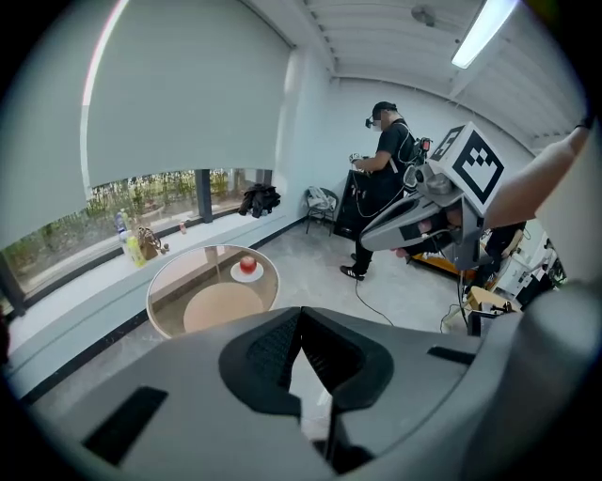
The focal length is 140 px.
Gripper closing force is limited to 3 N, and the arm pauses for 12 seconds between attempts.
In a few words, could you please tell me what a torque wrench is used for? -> Tightening fasteners to a set torque
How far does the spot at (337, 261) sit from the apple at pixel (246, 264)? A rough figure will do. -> 1.3 meters
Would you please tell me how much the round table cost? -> I'm sorry, but the photo can't show what the table cost.
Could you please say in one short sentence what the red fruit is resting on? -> The red fruit is resting on a small white plate.
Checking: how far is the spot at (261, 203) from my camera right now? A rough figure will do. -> 1.5 meters
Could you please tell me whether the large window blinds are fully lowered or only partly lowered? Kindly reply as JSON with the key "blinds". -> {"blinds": "partly lowered"}
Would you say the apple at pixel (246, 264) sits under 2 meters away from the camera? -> Yes
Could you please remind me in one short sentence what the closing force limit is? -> The gripper's closing force is limited to 3 N.
